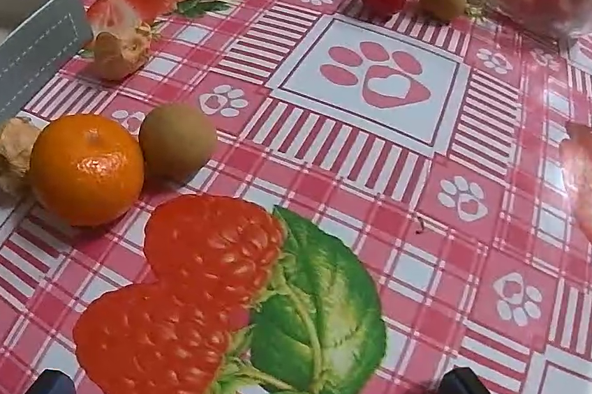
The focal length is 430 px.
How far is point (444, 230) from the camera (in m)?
0.13
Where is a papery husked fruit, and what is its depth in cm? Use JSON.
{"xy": [8, 153], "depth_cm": 12.9}
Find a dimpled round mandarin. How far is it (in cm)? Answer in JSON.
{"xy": [87, 168], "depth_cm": 11.7}
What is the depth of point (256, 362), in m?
0.12
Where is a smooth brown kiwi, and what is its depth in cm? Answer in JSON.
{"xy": [176, 140], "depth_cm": 13.0}
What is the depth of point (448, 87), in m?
0.16
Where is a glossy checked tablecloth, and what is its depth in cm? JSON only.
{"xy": [404, 166], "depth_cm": 14.5}
